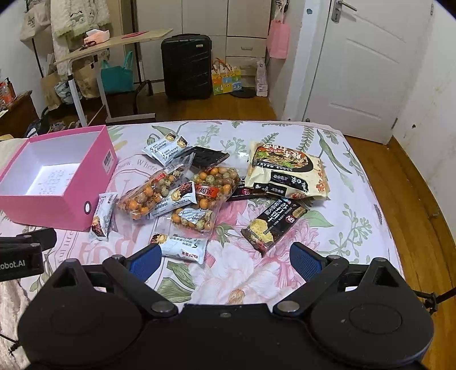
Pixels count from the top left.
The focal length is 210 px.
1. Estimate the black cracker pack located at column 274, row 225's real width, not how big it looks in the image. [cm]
approximately 5.5 centimeters
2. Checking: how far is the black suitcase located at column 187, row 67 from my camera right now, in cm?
approximately 133.6 centimeters
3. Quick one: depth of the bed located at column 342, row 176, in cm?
approximately 44.0 centimeters
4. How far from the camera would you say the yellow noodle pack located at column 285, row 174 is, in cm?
approximately 36.8 centimeters
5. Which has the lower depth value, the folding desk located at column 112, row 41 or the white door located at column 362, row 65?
the folding desk
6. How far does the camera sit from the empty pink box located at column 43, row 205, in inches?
approximately 11.2 inches
